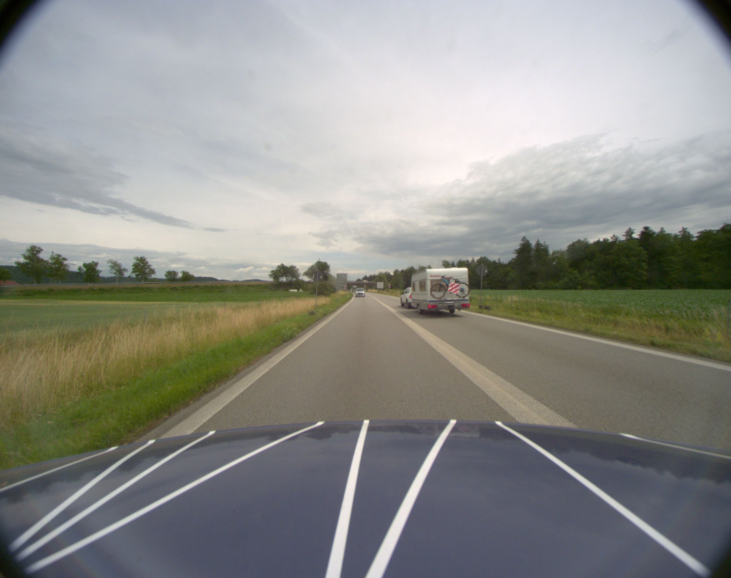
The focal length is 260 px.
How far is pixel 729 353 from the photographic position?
6679mm

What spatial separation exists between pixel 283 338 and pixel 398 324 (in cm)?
575

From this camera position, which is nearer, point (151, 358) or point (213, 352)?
point (151, 358)

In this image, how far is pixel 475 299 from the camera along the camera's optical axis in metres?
10.1

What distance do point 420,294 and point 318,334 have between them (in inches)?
257

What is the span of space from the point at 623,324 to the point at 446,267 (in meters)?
9.33

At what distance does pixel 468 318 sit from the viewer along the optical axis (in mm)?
12768

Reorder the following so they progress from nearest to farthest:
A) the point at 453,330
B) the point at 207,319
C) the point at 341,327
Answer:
the point at 453,330
the point at 341,327
the point at 207,319

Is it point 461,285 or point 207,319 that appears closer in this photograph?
point 461,285

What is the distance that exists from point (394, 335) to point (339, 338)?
1.96 m

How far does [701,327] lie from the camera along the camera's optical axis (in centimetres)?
1093

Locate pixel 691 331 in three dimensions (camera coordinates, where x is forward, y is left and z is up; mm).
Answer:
(9773, -12374, -1496)

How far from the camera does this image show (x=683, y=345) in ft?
23.6

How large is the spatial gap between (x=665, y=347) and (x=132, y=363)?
46.6 feet

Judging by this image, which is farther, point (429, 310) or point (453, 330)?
point (429, 310)

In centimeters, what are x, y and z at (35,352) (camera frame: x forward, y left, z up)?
(781, 1008, -184)

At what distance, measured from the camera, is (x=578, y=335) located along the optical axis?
26.1 feet

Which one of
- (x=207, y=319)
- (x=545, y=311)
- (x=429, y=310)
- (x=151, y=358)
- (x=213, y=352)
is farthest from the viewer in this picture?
(x=545, y=311)

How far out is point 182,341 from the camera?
7206mm

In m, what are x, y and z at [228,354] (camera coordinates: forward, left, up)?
(6.48, 3.51, -1.57)

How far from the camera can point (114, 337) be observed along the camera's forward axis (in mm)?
9068

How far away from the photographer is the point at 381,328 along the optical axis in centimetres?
1103

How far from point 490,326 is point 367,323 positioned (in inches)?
214
